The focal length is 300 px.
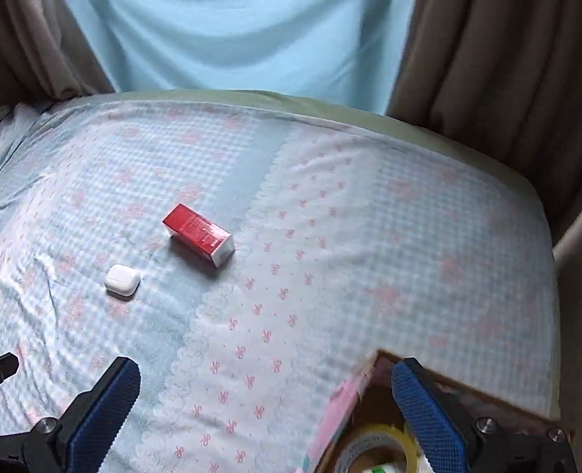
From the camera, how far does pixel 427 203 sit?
0.480m

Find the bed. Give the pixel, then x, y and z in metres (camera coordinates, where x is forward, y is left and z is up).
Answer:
[361,260], at (0.418, -0.101, -0.032)

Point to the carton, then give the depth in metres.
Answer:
[199, 235], 0.404 metres

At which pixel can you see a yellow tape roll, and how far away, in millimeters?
(371,469), 238 millimeters

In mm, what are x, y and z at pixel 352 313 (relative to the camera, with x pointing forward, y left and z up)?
(374, -81, -98)

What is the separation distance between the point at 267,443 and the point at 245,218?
32.4cm

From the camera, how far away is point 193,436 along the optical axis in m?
0.285

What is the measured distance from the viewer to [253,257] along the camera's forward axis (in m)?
0.425

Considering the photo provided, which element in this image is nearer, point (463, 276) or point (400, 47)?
point (463, 276)

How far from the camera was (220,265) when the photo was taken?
1.379ft

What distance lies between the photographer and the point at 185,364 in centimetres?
33.9

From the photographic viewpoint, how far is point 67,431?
0.174 ft

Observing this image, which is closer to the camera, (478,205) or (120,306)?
(120,306)

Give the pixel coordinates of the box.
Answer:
[334,423]

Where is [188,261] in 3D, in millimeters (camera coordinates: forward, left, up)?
(424, 151, -36)

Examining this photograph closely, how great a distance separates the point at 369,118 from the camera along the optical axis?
617mm

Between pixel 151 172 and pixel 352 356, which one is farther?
pixel 151 172

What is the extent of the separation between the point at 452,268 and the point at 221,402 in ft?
1.233

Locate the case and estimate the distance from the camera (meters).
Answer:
[122,279], 0.390 meters

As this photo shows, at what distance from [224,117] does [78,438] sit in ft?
2.132

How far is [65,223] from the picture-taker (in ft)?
1.545

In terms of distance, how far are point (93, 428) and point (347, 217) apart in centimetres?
43.5
